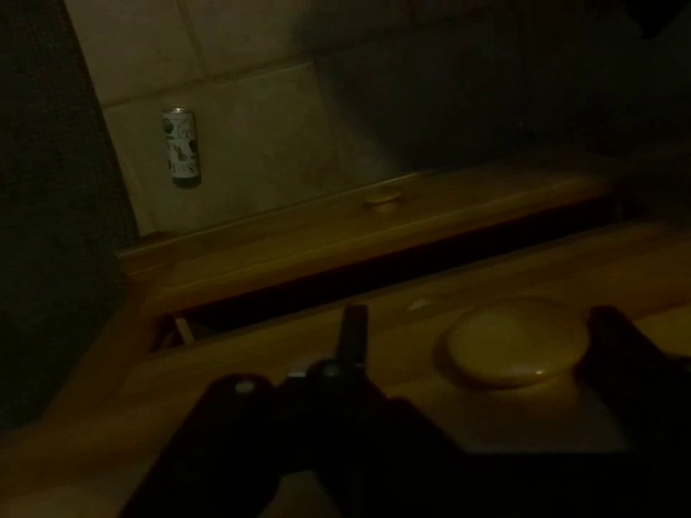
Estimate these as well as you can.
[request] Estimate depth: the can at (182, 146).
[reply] about 73.3 cm
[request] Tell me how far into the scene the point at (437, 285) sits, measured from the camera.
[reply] about 45.9 cm
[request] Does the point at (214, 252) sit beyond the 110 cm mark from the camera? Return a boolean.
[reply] false
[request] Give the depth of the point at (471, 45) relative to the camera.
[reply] about 71.3 cm
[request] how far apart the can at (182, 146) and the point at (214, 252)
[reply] about 19.3 cm
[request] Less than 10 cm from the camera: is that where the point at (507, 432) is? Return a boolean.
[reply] false
